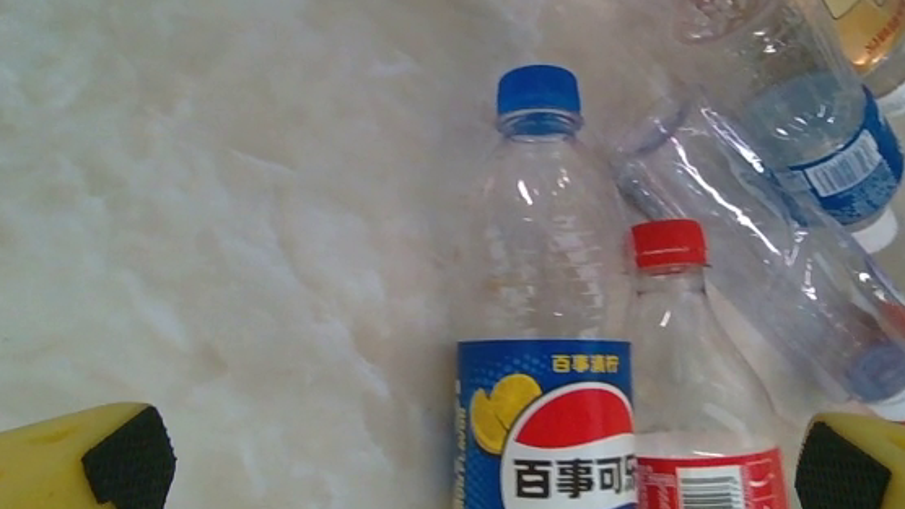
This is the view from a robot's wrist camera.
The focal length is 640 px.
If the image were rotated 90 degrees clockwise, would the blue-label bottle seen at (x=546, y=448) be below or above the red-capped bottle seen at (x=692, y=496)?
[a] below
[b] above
[b]
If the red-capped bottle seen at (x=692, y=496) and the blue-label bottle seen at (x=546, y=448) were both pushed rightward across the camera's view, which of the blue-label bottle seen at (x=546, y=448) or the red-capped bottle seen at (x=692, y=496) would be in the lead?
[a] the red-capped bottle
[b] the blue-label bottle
[a]
